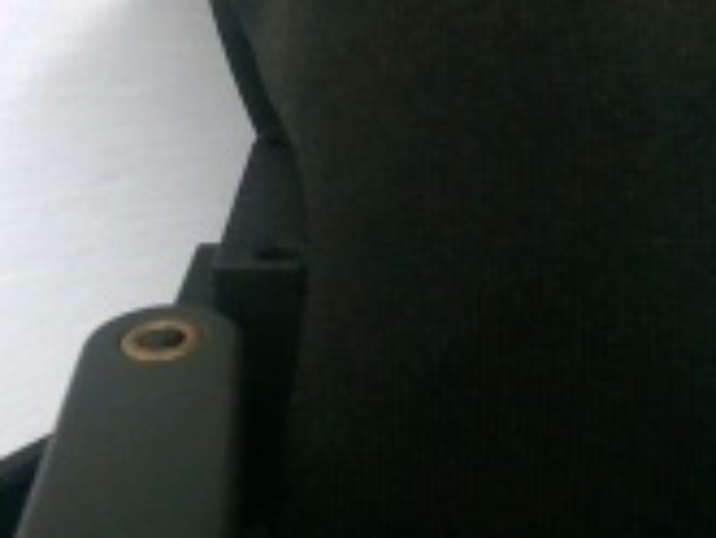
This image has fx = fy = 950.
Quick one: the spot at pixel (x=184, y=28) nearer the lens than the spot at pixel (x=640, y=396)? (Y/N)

N

